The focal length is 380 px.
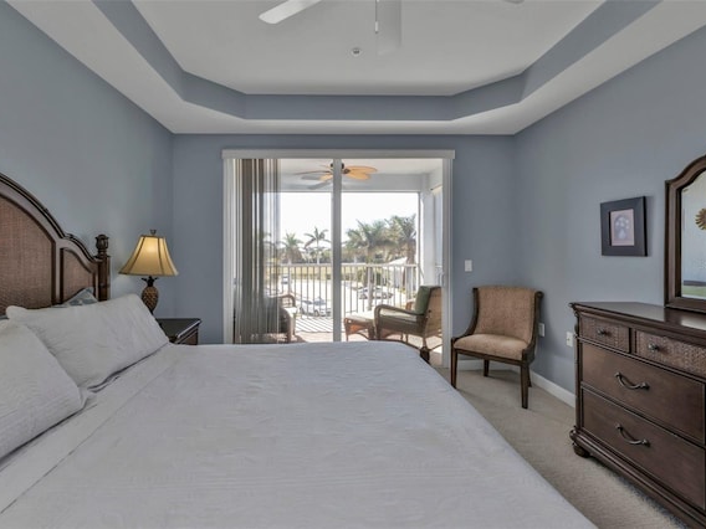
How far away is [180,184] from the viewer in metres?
3.85

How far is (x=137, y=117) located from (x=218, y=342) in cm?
220

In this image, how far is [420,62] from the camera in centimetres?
295

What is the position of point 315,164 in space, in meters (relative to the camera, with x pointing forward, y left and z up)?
(3.99, 0.40, 1.06)

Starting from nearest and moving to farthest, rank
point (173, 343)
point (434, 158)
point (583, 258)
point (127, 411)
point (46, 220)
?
point (127, 411), point (46, 220), point (173, 343), point (583, 258), point (434, 158)

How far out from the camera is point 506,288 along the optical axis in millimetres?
3772

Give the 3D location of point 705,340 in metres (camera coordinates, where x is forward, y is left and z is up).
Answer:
(1.59, -1.45, -0.32)

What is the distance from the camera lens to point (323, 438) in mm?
1169

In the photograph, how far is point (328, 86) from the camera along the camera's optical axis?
131 inches

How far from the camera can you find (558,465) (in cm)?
228

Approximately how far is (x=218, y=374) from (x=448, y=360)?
2.81m

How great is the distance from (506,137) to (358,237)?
6.20 ft

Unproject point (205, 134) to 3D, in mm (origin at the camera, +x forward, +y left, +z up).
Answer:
(3853, 1514, 1333)

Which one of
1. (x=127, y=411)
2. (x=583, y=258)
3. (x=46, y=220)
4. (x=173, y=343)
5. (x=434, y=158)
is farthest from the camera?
(x=434, y=158)

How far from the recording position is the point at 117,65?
240 cm

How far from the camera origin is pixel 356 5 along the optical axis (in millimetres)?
2262

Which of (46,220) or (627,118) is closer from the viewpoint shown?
(46,220)

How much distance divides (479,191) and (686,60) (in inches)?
77.0

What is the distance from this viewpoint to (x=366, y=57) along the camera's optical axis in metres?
2.86

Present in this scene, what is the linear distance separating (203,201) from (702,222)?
3898 millimetres

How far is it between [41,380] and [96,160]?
186cm

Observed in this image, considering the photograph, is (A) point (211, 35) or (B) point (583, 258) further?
(B) point (583, 258)

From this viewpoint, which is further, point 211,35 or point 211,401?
point 211,35
